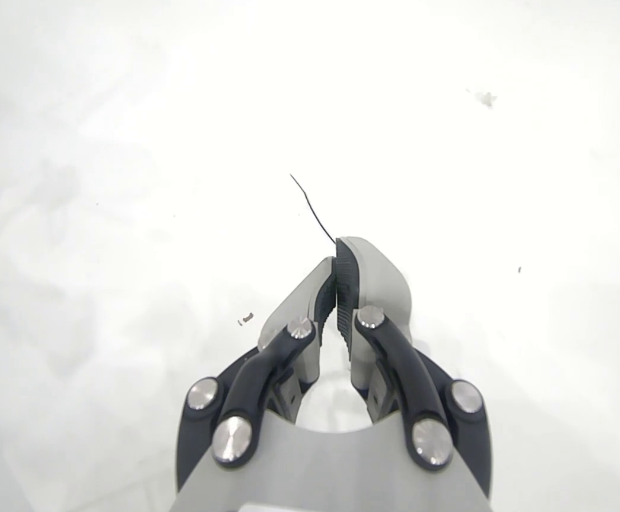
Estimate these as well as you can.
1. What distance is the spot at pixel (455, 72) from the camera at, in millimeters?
Around 161 mm.
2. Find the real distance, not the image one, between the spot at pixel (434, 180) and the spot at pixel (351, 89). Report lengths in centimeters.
Close to 8.9 cm.
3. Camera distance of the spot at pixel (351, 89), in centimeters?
Around 18.3 cm.
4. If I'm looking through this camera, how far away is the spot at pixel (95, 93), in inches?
Maybe 10.4 in.
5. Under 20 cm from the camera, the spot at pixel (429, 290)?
Yep
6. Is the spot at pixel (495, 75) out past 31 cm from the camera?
Nope
